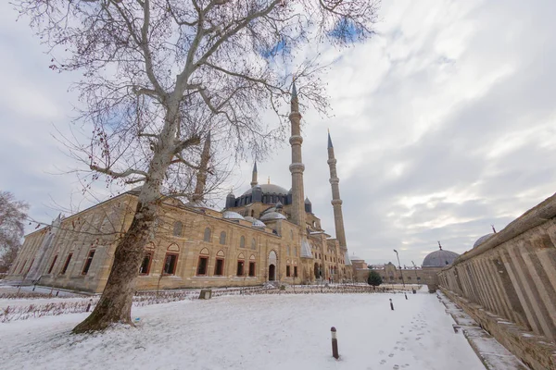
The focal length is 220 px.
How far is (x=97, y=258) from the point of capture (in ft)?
47.8

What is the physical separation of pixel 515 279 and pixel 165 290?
60.7ft

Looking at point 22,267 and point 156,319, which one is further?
point 22,267

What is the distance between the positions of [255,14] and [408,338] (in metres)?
9.75

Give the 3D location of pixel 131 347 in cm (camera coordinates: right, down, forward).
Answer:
(-273, 302, 412)

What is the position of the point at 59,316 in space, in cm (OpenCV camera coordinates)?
(-657, 398, 669)

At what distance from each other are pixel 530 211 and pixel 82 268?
22.1 meters

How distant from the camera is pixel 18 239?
29688 millimetres

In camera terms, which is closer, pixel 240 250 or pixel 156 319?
pixel 156 319

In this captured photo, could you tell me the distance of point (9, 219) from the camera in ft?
79.2

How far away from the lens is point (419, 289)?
80.2 ft

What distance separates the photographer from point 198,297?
41.3 feet

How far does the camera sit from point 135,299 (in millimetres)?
10492

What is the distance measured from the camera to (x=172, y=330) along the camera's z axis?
544cm

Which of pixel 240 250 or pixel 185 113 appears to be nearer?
pixel 185 113

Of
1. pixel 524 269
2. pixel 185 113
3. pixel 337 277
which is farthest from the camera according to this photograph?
pixel 337 277

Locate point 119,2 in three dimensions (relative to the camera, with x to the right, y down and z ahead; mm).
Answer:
(-4399, -5066, 6148)

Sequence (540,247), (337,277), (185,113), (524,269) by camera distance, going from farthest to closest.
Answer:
1. (337,277)
2. (185,113)
3. (524,269)
4. (540,247)

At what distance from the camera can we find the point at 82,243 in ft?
55.1

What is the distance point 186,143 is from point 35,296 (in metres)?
13.4

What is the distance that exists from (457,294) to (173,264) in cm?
1808

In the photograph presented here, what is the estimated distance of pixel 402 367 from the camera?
147 inches

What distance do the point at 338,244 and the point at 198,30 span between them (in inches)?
1680
